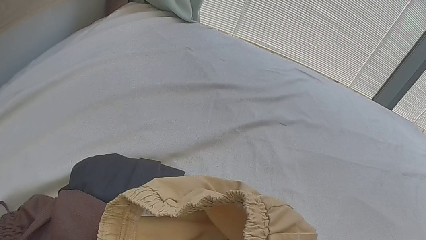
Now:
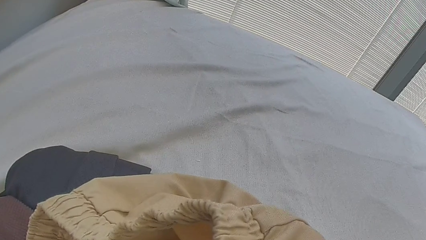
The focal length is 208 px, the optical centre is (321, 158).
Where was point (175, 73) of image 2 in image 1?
[195, 92]
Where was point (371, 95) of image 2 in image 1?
[368, 105]
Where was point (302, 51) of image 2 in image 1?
[305, 63]
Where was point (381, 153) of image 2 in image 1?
[371, 161]
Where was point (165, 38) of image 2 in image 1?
[183, 56]
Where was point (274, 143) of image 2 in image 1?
[277, 152]
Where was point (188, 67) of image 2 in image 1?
[205, 85]
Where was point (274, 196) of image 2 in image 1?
[275, 194]
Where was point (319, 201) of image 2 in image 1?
[311, 200]
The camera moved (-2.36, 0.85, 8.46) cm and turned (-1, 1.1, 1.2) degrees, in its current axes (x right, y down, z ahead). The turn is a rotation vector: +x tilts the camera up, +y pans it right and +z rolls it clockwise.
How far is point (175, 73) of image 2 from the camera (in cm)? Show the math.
In image 1: (195, 92)
Lens distortion: too large to triangulate
Estimated depth ≈ 33.9 cm
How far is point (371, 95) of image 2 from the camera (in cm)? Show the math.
In image 1: (368, 105)
Lens distortion: small
Without the rotation = (368, 105) rotated by (1, -1.1, -1.2) degrees = (363, 100)
Disparity in x = 363 − 371 = -8 px, too small to triangulate
Estimated depth ≈ 109.6 cm
